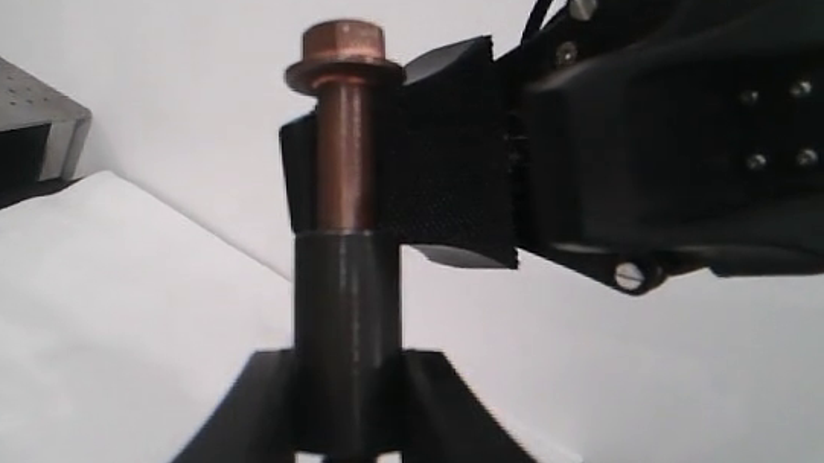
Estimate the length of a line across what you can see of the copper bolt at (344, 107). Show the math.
Physical size ~ 3.5 cm
Opposite edges: (344, 20), (344, 230)
Size in pixels = 230 - 20 = 210 px
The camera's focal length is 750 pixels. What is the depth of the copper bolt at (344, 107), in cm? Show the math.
Depth = focal length * physical size / size in pixels = 750 * 3.5 / 210 = 12.5 cm
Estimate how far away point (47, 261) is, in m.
0.64
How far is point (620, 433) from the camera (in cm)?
69.8
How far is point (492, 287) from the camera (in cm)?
70.6
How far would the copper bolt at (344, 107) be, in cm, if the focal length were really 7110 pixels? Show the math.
Depth = focal length * physical size / size in pixels = 7110 * 3.5 / 210 = 118.5 cm
